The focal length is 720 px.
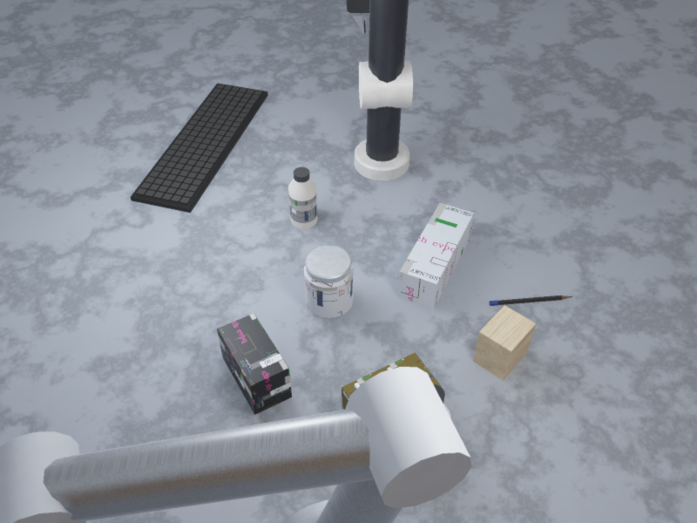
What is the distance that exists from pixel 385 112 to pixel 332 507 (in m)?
0.879

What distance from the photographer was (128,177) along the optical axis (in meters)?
1.504

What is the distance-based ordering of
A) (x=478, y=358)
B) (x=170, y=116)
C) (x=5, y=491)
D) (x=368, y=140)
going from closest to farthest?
(x=5, y=491)
(x=478, y=358)
(x=368, y=140)
(x=170, y=116)

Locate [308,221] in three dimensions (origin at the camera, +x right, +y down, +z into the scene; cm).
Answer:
(-7.6, -7.6, 138.6)

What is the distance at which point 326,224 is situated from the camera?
1405mm

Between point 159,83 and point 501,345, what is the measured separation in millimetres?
1103

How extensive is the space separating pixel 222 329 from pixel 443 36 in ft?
3.773

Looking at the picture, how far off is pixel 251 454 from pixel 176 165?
3.198ft

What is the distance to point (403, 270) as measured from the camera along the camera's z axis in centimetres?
122.8

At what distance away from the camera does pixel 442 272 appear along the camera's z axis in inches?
48.24

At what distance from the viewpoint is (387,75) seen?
1339 mm

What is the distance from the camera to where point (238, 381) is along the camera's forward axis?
1.128m

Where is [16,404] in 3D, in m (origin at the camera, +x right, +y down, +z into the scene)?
(-0.516, 0.221, 1.119)

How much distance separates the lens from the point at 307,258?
1197 mm

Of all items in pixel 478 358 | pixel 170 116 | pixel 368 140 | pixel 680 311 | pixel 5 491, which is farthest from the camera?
pixel 170 116

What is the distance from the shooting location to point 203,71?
70.57 inches

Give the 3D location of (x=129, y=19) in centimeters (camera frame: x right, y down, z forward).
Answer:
(-59.9, -66.1, 197.4)

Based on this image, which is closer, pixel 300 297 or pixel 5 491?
pixel 5 491

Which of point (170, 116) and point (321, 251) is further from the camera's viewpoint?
point (170, 116)

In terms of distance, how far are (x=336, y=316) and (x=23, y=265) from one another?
59.2 cm

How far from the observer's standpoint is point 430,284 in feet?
3.985

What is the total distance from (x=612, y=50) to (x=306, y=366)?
125.1 cm
